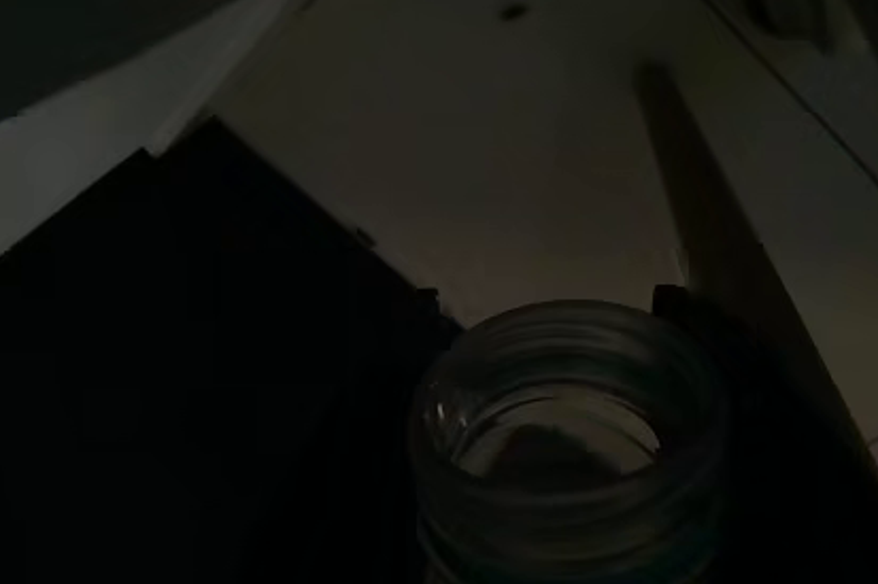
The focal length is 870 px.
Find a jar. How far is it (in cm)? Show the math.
Pixel: (577, 531)
Opposite edges: (422, 518), (721, 501)
Size in the image = sqrt((721 - 422)**2 + (518 - 501)**2) = 299 px
Real size ~ 2.6 cm
Depth = focal length * real size / size in the image = 870 * 2.6 / 299 = 7.6 cm
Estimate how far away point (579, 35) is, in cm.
59.7
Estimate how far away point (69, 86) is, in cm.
26.0
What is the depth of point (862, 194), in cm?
60.9
